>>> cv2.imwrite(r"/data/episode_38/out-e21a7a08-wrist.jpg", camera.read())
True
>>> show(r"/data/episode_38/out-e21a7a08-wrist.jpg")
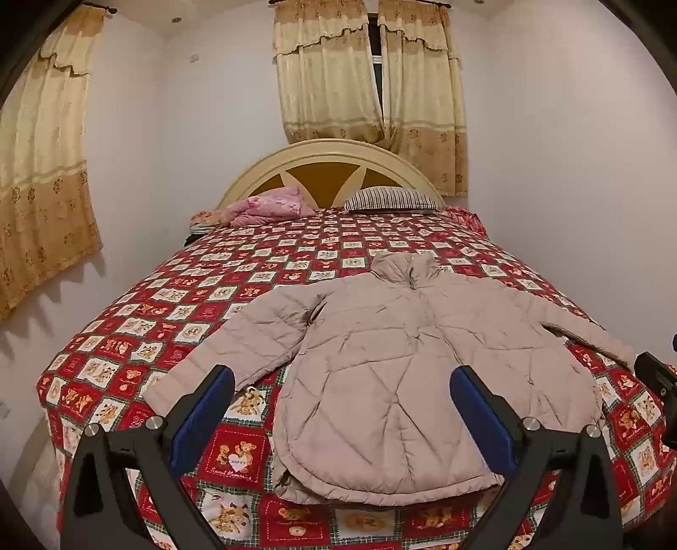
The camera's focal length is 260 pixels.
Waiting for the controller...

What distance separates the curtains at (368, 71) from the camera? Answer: 4.8 feet
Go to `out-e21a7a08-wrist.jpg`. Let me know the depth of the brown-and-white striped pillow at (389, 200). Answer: 5.2 feet
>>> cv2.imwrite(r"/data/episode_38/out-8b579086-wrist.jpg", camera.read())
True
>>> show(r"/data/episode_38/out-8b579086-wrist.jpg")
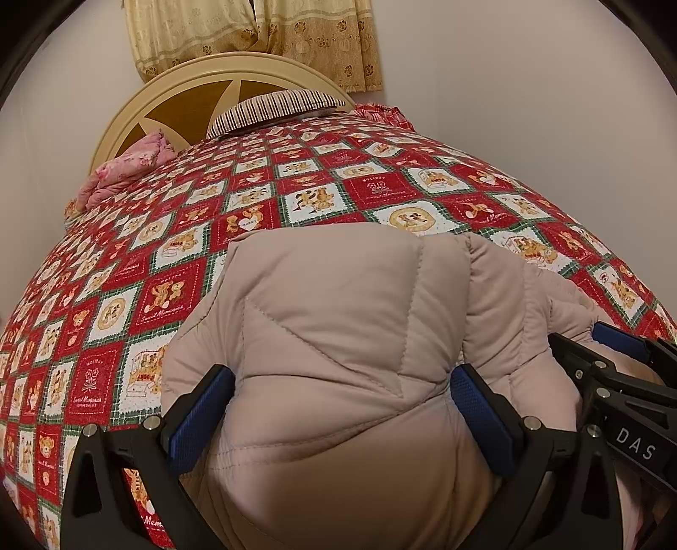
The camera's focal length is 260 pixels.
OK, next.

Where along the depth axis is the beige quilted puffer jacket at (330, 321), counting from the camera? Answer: 0.3 feet
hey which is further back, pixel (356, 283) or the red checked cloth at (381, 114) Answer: the red checked cloth at (381, 114)
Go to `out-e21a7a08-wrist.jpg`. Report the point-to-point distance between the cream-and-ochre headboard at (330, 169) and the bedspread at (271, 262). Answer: 4.1 feet
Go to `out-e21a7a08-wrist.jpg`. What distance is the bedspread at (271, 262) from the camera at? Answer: 3.0 feet
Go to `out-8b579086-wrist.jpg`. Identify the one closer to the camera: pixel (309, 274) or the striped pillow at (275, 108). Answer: pixel (309, 274)
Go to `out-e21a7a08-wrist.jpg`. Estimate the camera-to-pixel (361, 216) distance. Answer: 5.2 feet
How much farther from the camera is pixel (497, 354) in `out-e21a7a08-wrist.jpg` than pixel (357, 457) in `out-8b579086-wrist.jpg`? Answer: 0.9 feet
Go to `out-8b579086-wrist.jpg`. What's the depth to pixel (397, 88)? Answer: 4.2 feet
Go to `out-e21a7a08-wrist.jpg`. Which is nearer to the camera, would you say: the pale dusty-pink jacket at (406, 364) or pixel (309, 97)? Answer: the pale dusty-pink jacket at (406, 364)
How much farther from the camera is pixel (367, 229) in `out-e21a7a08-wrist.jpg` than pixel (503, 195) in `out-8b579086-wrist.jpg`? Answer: 3.2 feet
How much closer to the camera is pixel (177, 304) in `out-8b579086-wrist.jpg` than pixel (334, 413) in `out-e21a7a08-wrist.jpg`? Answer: 0.2 feet
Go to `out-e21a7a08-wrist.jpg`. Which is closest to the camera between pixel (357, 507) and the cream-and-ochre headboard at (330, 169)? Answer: pixel (357, 507)
